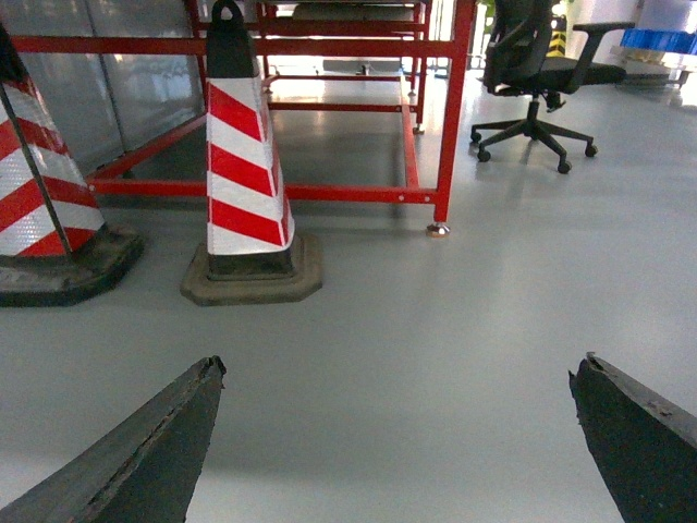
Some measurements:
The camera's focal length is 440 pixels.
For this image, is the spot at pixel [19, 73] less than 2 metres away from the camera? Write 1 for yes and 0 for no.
1
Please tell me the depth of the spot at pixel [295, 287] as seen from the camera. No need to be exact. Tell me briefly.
I'd estimate 1.13 metres.
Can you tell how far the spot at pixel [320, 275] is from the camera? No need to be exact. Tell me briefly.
Looks like 1.18 metres.
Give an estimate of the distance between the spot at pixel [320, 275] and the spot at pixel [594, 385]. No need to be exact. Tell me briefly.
Around 1.10 metres, point to point.
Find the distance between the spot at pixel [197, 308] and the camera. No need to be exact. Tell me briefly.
Its depth is about 1.09 metres.
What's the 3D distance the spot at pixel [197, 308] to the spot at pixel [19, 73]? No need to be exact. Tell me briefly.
I get 0.67 metres.
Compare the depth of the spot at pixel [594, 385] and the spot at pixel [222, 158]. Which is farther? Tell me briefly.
The farther one is the spot at pixel [222, 158].
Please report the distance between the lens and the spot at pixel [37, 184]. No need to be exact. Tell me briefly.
Somewhere near 1.03 metres.
